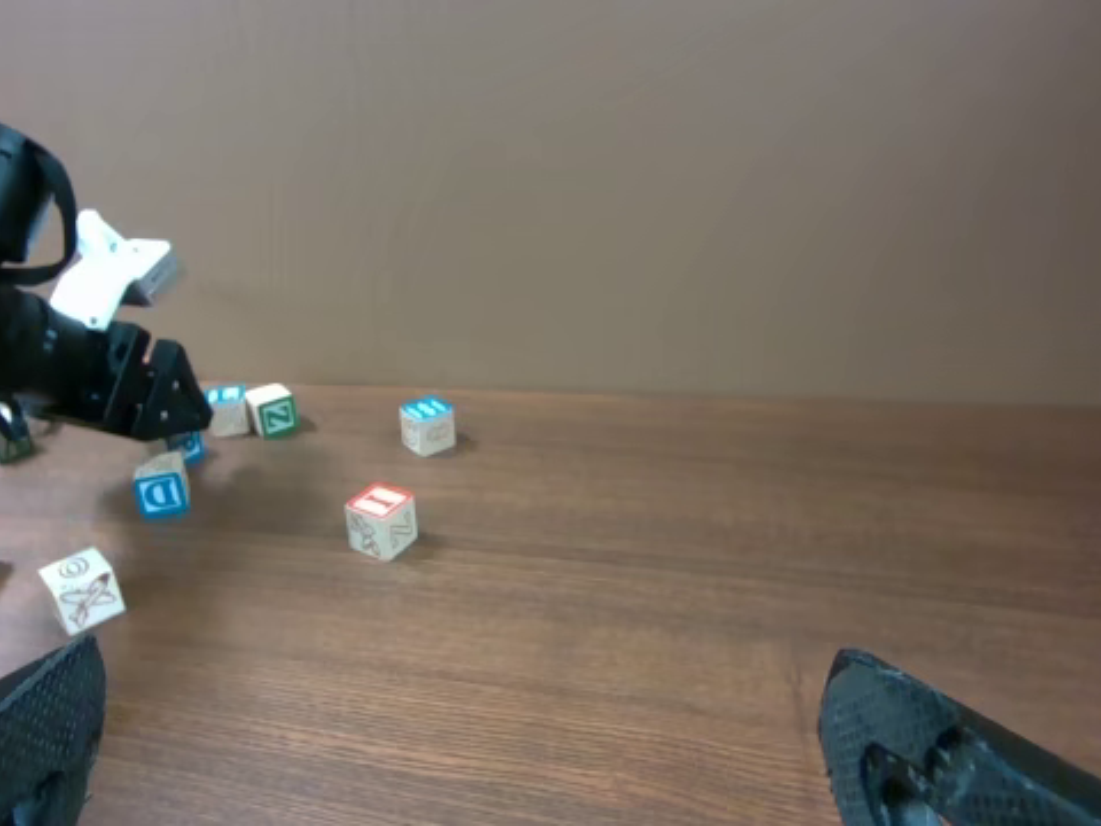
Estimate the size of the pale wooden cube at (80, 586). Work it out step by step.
True size ~ 3.7 cm
Endpoints: (68, 558), (97, 624)
Size in pixels = sqrt((97 - 68)**2 + (624 - 558)**2) = 72 px
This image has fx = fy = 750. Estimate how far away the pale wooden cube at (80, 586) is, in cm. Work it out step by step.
Depth = focal length * true size / size in pixels = 750 * 3.7 / 72 = 38.5 cm
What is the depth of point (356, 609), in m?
0.387
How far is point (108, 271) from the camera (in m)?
0.456
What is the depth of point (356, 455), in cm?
54.4
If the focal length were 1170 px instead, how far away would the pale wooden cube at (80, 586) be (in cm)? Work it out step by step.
Depth = focal length * true size / size in pixels = 1170 * 3.7 / 72 = 60.1 cm
